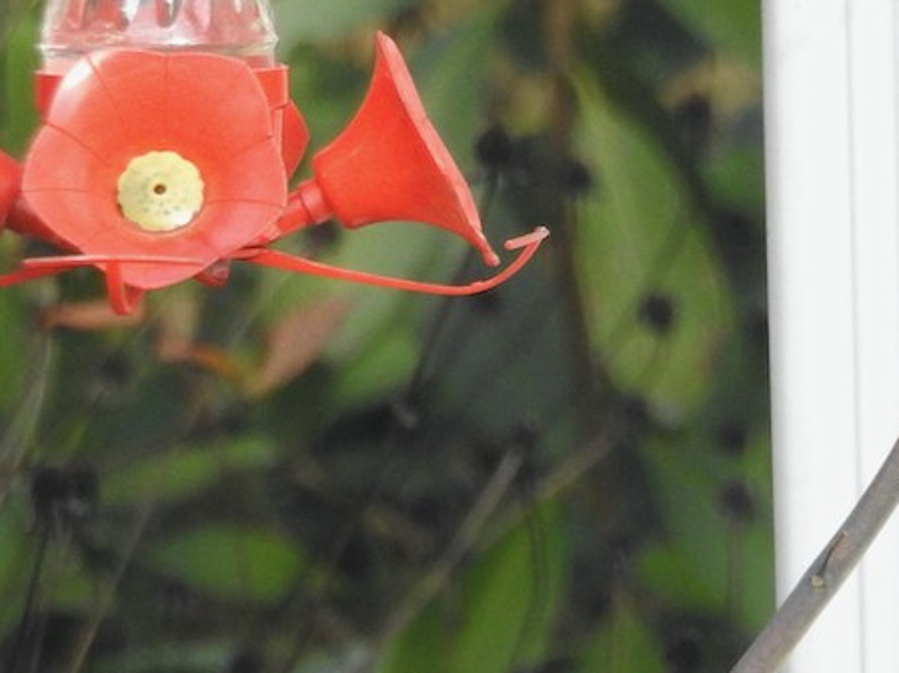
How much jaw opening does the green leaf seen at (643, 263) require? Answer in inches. roughly 1.6in
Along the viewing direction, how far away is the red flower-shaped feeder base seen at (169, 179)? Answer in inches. I'd estimate 28.8in.
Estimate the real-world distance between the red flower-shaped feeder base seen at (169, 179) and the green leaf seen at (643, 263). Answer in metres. Best guess: 0.367m.
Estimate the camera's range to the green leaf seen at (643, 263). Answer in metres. 1.062m from the camera.
